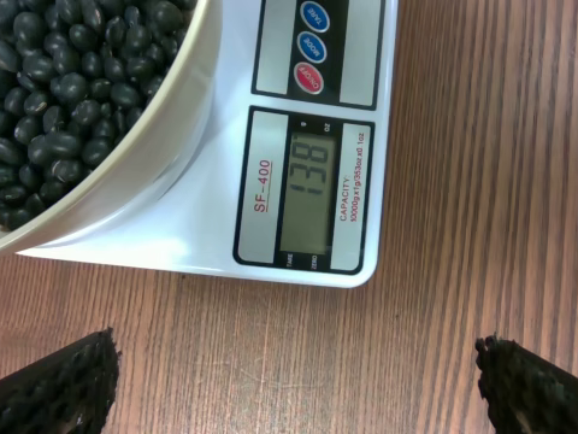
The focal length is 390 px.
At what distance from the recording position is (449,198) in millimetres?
182

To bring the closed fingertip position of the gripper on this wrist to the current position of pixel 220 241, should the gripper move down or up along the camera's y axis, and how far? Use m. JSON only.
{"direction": "up", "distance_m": 0.024}

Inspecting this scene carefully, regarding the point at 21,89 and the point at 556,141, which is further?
the point at 556,141

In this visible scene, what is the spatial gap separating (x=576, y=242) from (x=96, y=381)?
20.1 centimetres

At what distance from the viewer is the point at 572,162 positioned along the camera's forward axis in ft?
0.59

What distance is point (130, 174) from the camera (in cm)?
10.0

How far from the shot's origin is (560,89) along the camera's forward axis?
182mm

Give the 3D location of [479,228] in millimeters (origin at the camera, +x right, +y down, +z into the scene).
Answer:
(90, 5, 180)

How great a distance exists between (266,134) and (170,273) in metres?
0.08

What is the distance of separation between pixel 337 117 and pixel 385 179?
38mm

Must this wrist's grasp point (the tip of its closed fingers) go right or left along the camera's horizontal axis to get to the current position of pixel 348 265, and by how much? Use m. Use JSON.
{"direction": "right", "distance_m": 0.022}

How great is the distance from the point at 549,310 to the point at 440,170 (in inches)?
3.27

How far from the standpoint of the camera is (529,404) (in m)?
0.08

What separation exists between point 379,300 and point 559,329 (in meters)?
0.09

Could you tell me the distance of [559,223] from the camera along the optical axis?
178 mm

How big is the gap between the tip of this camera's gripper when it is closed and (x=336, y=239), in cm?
7.9

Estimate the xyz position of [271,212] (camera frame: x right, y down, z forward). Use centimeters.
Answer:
(-0.7, -0.2, 16.8)

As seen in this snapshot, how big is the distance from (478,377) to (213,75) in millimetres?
171

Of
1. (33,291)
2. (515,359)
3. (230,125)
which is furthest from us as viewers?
(33,291)

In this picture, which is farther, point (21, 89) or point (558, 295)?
point (558, 295)

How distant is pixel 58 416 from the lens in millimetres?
80

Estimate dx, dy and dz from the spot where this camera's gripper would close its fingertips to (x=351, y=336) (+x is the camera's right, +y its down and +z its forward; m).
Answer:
(0.025, 0.022, 0.085)

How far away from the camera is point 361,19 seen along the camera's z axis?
0.573ft

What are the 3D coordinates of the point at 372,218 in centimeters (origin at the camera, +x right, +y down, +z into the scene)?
(3.7, 0.1, 17.0)

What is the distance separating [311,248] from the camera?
16.8 cm

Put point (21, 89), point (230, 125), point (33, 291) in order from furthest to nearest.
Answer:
1. point (33, 291)
2. point (230, 125)
3. point (21, 89)

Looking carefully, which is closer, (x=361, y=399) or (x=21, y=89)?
(x=21, y=89)
